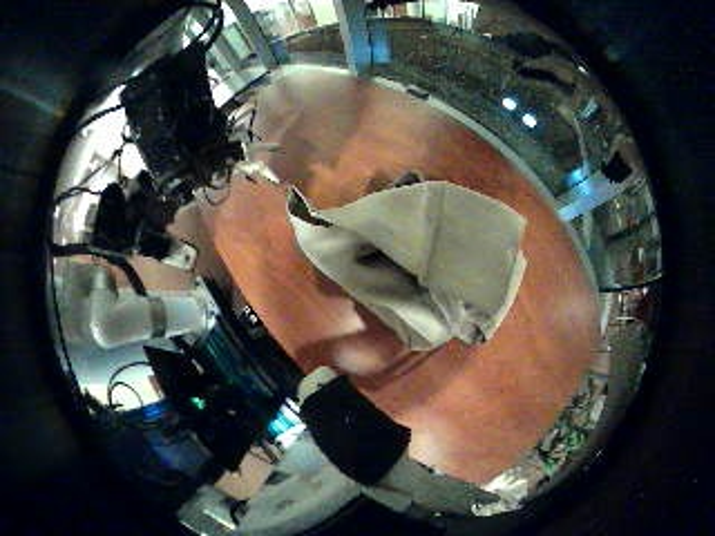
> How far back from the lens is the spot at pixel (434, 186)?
Roughly 0.152m
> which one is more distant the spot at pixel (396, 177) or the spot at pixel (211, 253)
The spot at pixel (211, 253)
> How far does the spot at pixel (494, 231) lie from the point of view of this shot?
Roughly 0.141m
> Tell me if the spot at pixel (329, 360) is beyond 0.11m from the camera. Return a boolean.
True
